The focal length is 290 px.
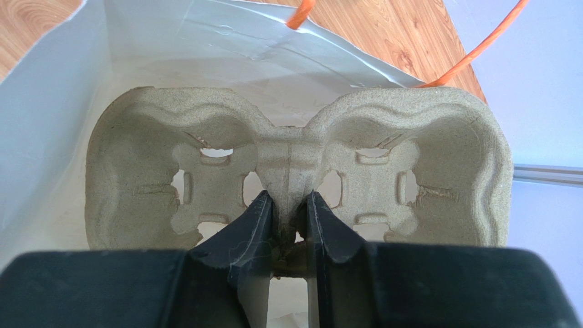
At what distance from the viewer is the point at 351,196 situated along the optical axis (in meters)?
0.174

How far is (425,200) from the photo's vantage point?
0.554 feet

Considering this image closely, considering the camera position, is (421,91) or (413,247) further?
(421,91)

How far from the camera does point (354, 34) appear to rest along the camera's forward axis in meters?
0.454

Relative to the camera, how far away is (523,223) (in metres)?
0.618

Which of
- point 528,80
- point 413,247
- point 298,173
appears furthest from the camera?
point 528,80

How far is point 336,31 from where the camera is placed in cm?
43.8

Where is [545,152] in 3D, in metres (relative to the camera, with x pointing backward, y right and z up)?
(-0.630, 0.558, 0.022)

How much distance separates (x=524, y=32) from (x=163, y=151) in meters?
0.615

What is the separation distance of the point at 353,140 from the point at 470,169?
0.059 meters

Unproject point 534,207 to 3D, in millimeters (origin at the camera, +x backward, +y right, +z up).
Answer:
(-628, 534, -96)

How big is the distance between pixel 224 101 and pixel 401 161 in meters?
0.107

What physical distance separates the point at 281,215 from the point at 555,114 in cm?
68.1

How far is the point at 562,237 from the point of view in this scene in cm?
55.7

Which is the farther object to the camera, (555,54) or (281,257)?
(555,54)

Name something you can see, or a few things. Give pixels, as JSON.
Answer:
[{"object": "beige moulded-pulp carrier", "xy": [411, 136]}]

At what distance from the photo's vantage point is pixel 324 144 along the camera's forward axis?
13.5cm

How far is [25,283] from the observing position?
32mm
